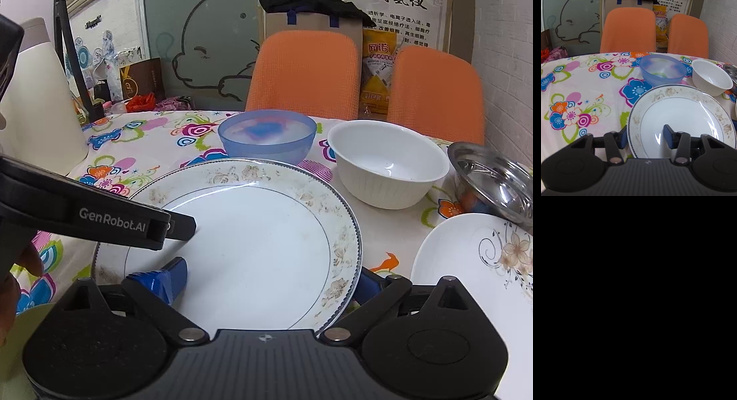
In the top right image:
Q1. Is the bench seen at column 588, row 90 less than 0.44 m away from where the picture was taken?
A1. Yes

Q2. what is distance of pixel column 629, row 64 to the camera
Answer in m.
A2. The depth is 0.293 m.

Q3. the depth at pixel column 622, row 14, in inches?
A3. 22.9 in.

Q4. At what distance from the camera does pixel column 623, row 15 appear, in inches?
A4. Somewhere near 23.1 in.

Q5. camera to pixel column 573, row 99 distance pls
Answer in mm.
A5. It's 201 mm away.

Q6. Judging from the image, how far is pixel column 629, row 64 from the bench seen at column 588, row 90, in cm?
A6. My estimate is 13.1 cm.

